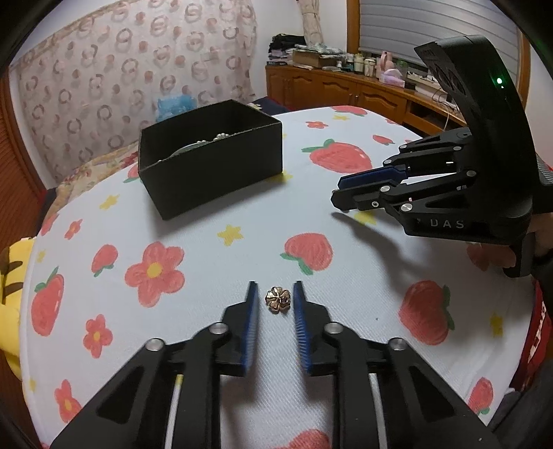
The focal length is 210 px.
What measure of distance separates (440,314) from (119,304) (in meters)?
0.235

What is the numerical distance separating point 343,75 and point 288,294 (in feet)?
5.237

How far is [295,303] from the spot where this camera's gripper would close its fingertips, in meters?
0.021

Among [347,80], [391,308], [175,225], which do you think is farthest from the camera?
[347,80]

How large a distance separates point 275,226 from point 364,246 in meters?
0.071

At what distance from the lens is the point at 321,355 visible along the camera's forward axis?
6.7cm

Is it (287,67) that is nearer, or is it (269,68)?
(287,67)

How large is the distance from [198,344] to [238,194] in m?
0.148

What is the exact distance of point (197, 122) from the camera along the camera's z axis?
23.1 cm

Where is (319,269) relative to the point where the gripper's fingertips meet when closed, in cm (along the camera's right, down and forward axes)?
(3.0, -1.1, 1.0)

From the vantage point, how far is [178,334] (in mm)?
112

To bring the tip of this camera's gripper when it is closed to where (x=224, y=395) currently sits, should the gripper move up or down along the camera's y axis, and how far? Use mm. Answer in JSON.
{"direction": "down", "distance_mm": 53}

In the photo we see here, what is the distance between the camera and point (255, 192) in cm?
19.4

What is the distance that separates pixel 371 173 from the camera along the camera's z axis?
6.00 inches

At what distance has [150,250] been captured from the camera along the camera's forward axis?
0.154 meters

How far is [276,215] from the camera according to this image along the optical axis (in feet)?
0.571

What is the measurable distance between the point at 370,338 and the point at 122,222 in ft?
0.777

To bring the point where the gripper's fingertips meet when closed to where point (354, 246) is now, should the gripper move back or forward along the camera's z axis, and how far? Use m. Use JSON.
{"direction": "forward", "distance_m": 0.021}

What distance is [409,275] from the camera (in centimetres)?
13.3

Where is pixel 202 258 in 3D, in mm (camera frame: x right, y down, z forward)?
(-54, 17, 149)

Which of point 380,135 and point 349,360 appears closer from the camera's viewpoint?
point 349,360

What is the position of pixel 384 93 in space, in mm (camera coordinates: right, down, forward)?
(661, -864, 963)

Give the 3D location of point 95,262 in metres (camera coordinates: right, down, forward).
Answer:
(-0.171, 0.026, 0.146)

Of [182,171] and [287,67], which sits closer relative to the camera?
[182,171]

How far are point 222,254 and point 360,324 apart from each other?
106 millimetres

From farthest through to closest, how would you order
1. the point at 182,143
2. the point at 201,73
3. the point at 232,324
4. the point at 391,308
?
the point at 201,73, the point at 182,143, the point at 391,308, the point at 232,324

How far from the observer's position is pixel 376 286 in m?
0.130
